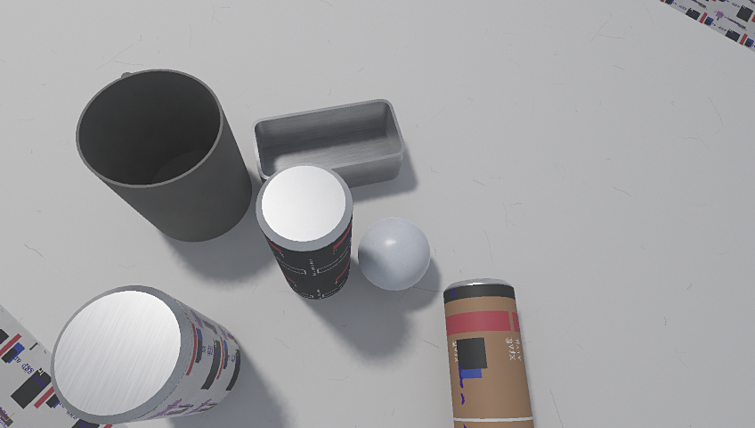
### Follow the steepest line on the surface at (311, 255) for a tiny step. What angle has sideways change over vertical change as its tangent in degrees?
around 0 deg

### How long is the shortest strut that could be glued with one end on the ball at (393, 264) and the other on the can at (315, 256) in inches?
around 0.2in

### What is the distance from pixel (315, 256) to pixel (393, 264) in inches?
around 3.3in

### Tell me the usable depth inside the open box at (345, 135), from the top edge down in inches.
around 1.6in

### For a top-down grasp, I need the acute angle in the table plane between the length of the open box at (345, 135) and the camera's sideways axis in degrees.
around 14 deg

